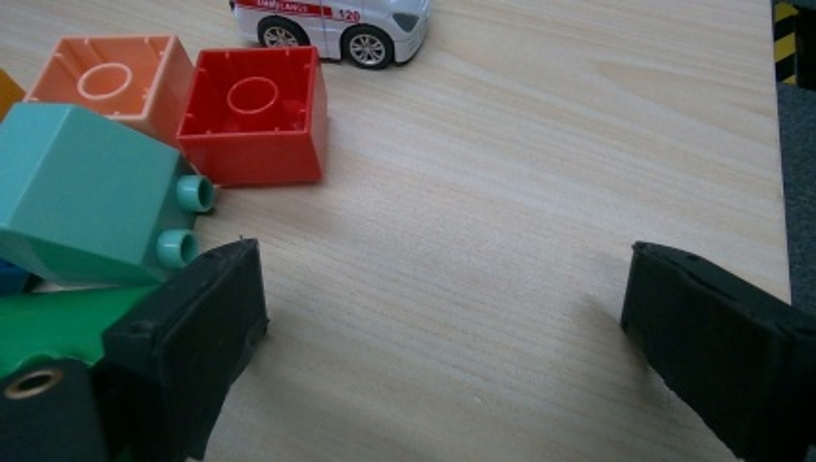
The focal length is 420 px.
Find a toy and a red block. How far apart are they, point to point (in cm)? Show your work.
Toy: at (366, 31), depth ≈ 13.0 cm
Red block: at (253, 124), depth ≈ 10.4 cm
Difference in the image plane ≈ 4.4 cm
Depth difference = 13.0 - 10.4 = 2.6 cm
Straight-line distance = √(difference in the image plane² + depth difference²) = √(4.4² + 2.6²) = 5.1 cm
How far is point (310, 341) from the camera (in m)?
0.098
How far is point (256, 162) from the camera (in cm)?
10.7
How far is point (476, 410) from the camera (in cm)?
9.1
